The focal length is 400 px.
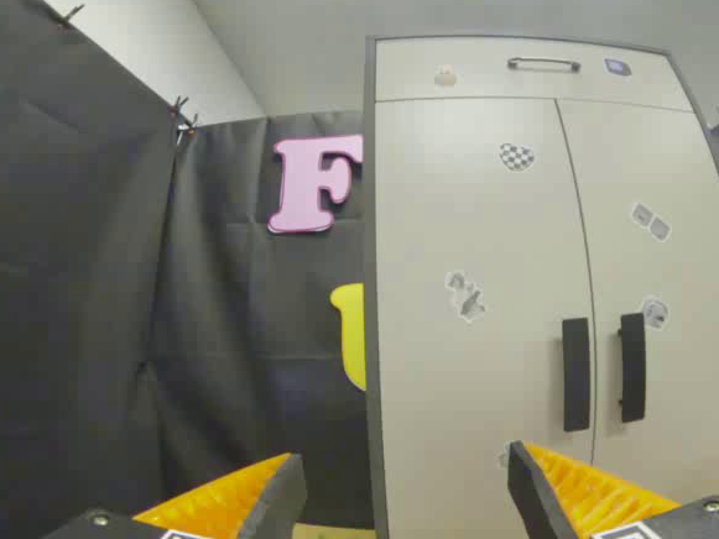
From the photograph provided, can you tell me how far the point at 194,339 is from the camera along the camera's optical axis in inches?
36.62

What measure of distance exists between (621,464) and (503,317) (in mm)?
279

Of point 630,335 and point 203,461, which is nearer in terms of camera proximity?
point 630,335

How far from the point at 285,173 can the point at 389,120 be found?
0.67 metres

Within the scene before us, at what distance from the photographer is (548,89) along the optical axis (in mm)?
464

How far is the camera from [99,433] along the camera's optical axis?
64.8cm

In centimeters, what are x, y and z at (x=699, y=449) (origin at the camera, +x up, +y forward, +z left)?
(-29.1, 33.3, -45.2)

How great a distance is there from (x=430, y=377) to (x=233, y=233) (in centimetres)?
79.0

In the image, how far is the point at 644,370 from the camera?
0.34 m

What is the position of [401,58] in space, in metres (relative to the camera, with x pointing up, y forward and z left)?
(0.365, 0.523, -0.057)

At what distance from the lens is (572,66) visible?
0.46m

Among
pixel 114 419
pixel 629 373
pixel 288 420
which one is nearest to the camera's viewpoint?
pixel 629 373

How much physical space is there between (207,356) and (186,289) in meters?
0.20

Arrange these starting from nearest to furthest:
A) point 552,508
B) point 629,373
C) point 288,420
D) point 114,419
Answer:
point 552,508 < point 629,373 < point 114,419 < point 288,420

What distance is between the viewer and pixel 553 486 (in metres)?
0.10

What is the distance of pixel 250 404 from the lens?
91.2 centimetres

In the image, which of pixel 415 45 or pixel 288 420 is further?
pixel 288 420

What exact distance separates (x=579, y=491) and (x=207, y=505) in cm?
11.8

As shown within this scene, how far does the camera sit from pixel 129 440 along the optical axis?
2.364ft

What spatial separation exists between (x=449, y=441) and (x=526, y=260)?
25.5 cm

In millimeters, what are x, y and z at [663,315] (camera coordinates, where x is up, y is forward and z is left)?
(-69, 377, -369)

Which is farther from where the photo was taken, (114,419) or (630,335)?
(114,419)

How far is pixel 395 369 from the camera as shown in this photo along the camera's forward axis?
1.405 feet
